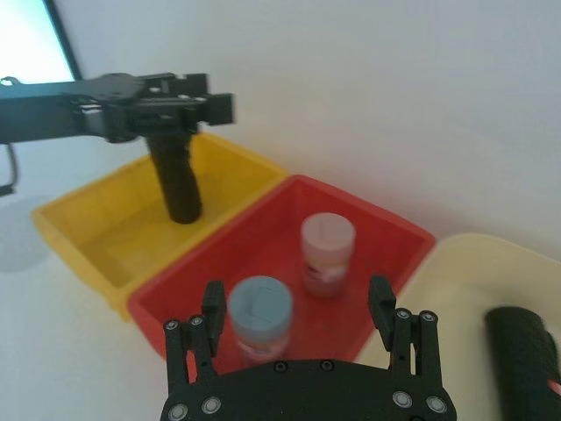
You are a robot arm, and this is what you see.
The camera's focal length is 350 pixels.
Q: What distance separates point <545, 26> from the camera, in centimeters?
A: 22 cm
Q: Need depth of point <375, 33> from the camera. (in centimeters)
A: 30 cm
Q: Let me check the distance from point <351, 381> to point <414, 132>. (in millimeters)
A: 273 mm
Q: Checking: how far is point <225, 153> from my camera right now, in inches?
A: 18 in
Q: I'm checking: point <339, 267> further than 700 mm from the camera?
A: no
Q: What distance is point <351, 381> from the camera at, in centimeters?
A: 11 cm
